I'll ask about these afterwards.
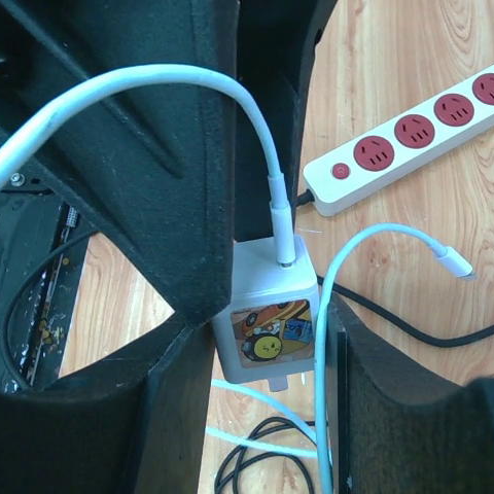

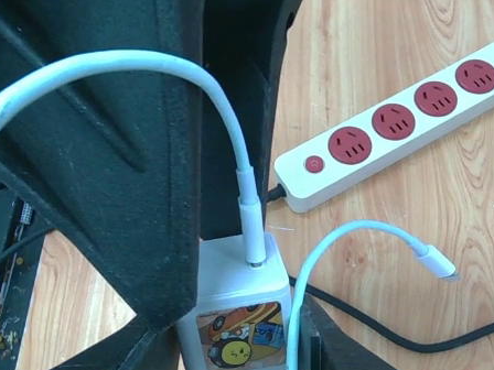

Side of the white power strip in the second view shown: right.
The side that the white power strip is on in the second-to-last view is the right.
